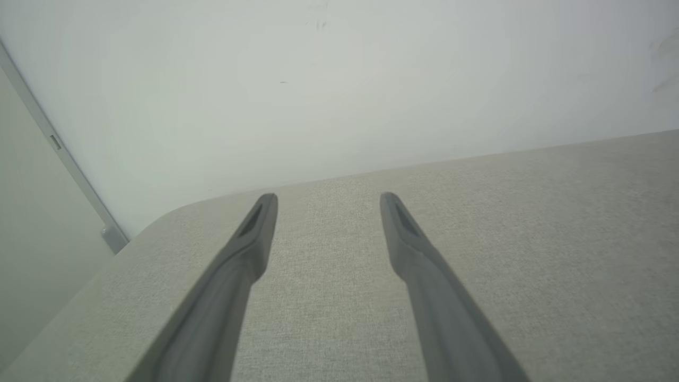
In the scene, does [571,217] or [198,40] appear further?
[198,40]

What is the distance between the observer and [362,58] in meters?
0.55

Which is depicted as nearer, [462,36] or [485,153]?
[462,36]

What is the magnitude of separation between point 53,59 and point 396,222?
0.87 meters

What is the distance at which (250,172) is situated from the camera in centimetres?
68.0

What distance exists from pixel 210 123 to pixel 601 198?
714 mm

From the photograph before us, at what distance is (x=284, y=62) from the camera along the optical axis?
21.76 inches

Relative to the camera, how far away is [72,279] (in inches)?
25.13

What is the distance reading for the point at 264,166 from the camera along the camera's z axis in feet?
2.19

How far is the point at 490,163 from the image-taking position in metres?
0.40

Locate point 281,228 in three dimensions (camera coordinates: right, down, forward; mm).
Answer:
(-77, 61, 348)

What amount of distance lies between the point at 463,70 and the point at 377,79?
0.18 metres

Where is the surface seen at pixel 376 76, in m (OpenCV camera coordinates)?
(0.080, -0.230, 0.561)

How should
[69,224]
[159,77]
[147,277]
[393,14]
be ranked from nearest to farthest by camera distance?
[147,277] < [393,14] < [159,77] < [69,224]

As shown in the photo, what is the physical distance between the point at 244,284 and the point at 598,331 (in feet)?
0.79

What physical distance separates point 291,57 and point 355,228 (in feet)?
1.36

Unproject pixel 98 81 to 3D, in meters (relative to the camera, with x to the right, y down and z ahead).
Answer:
(-0.560, -0.235, 0.577)

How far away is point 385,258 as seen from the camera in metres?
0.27

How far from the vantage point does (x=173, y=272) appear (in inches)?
12.33

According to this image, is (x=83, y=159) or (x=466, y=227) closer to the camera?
(x=466, y=227)

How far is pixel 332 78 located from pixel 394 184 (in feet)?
0.99

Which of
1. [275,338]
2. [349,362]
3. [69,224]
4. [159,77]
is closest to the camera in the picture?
[349,362]

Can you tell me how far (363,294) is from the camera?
235mm
